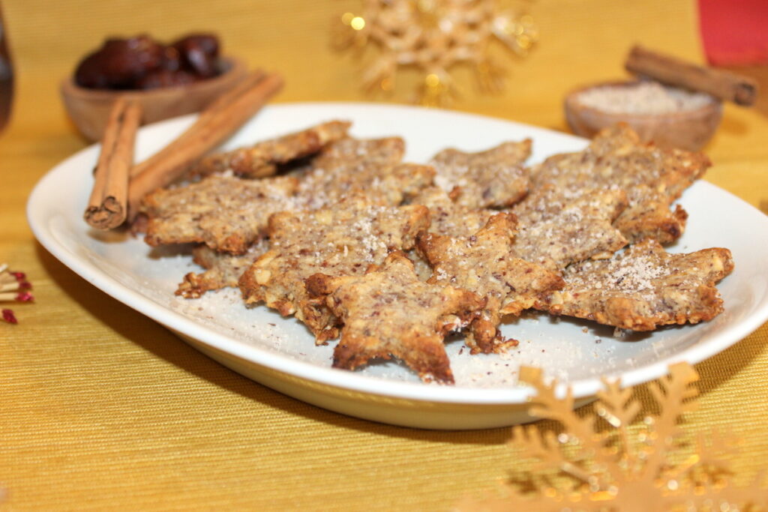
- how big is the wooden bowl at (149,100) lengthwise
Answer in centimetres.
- End to end, the wooden bowl at (149,100) spans about 7.4 cm.
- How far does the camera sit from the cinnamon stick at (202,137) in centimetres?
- From where the picture was taken, the cinnamon stick at (202,137) is about 43.9 cm away.
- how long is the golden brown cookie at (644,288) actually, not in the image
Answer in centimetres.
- From one end to the other, the golden brown cookie at (644,288) is roughly 5.8 cm.
